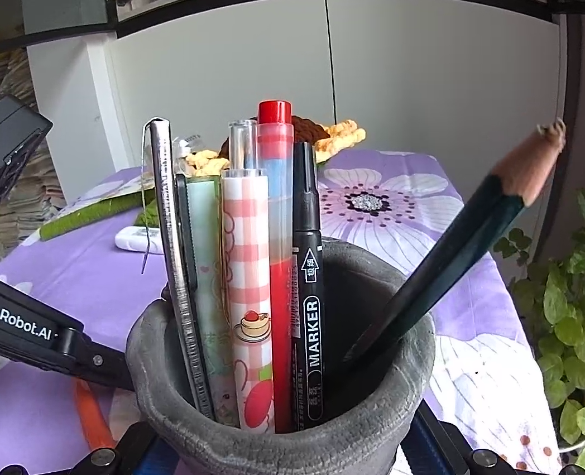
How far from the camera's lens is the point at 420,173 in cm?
43.0

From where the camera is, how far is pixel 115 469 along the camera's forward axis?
0.061 m

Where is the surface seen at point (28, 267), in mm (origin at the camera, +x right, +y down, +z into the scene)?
(-319, 20, 328)

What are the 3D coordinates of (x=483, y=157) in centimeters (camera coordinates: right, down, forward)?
(43.3, -20.1, 69.1)

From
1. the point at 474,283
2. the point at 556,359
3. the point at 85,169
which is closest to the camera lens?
the point at 474,283

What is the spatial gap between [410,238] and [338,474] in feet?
0.862

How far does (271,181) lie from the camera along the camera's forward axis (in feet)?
0.257

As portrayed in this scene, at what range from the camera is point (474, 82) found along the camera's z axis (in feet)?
2.018

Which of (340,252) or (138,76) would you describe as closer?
(340,252)

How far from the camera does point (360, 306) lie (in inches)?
3.46

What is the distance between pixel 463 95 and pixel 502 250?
1.120 ft

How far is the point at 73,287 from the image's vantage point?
0.275 meters

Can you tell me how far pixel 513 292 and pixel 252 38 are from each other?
2.338ft

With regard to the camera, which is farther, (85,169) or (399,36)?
(85,169)

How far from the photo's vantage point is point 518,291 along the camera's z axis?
0.498 m

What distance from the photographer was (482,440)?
124mm

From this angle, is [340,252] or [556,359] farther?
[556,359]

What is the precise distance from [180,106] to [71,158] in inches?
13.80

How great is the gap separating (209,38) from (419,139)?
512 millimetres

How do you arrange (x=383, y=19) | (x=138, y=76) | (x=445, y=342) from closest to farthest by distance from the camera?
(x=445, y=342), (x=383, y=19), (x=138, y=76)

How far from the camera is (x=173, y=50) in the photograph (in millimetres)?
684

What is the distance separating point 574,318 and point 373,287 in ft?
1.330

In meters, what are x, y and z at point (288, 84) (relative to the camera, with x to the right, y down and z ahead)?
(-0.009, -0.335, 0.697)
